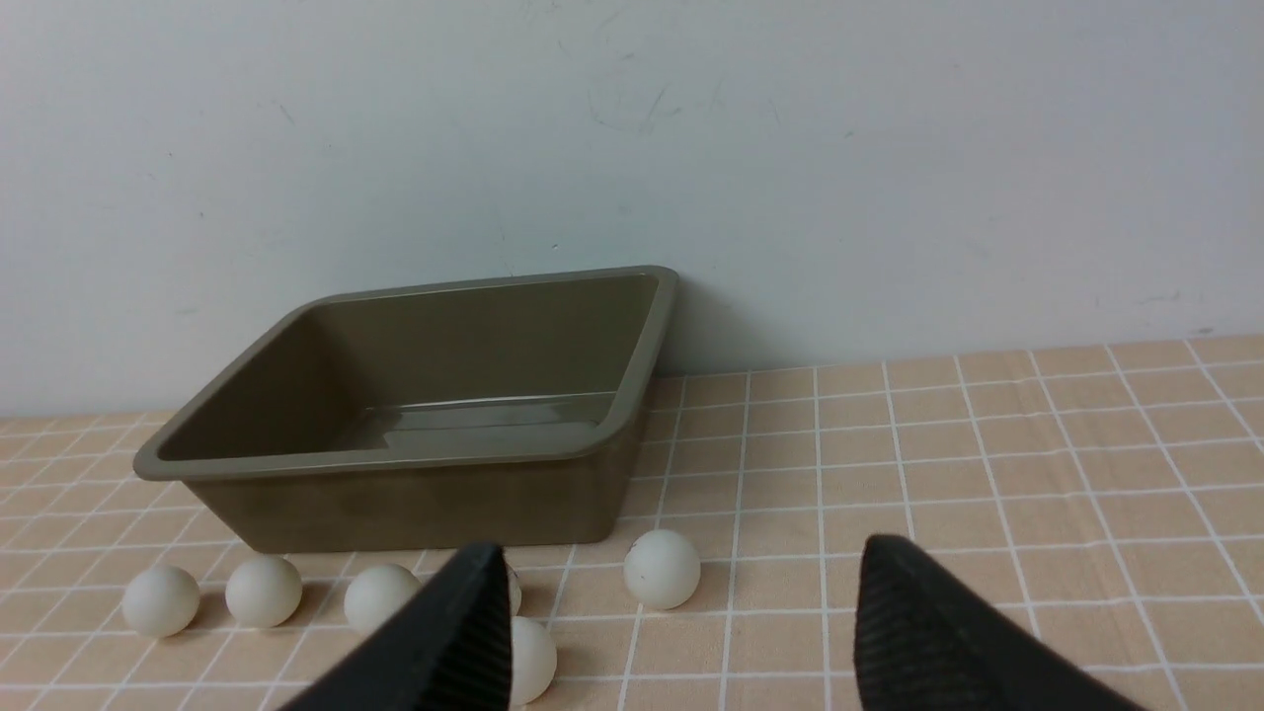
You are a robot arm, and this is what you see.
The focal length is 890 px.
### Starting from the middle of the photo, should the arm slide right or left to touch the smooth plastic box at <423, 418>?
left

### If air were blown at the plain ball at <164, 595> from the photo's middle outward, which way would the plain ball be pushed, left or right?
left

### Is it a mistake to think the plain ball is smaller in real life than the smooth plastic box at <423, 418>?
no

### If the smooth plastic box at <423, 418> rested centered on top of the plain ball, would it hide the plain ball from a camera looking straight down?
yes

